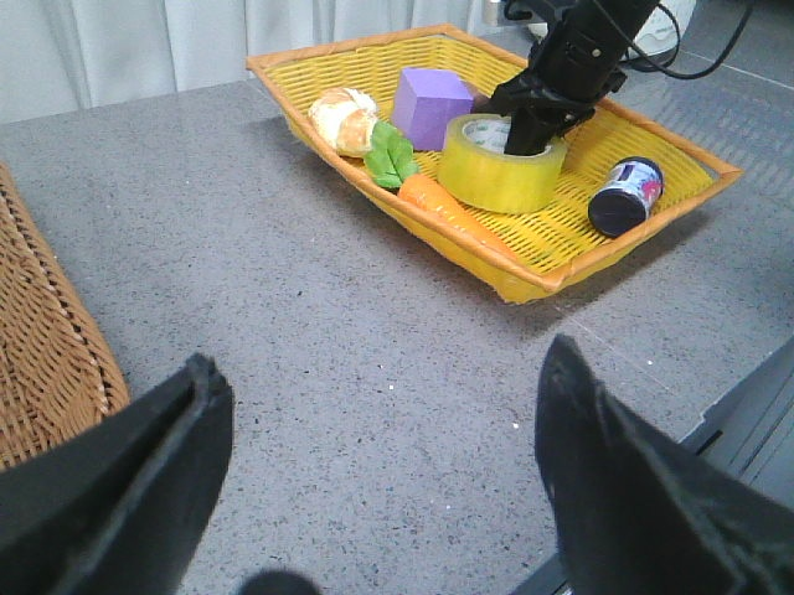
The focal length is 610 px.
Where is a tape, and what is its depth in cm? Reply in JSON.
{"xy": [486, 179], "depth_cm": 52.5}
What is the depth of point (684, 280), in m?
0.503
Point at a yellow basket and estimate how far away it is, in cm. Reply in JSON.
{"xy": [561, 251], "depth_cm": 50.9}
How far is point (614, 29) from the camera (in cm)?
46.9
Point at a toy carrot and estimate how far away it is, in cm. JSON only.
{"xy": [390, 161], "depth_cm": 53.1}
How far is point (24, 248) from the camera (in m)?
0.362
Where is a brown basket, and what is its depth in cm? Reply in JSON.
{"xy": [62, 383], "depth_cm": 32.0}
